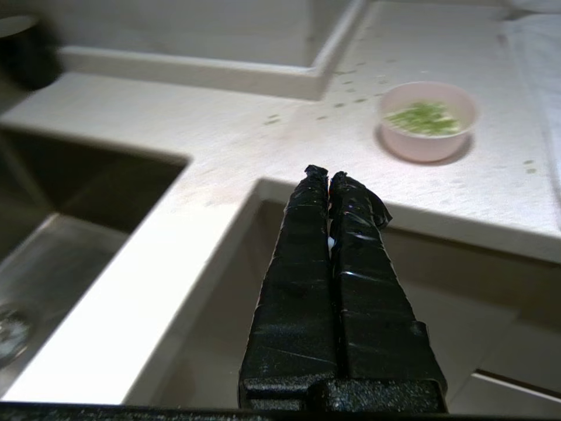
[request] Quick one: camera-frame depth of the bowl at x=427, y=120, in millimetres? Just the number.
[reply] 485
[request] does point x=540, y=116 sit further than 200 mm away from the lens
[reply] yep
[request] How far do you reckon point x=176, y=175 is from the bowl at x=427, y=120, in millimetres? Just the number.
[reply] 347
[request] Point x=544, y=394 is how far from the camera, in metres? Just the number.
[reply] 0.652
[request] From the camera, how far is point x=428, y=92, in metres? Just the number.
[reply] 0.498
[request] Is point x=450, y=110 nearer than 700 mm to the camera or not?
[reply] yep
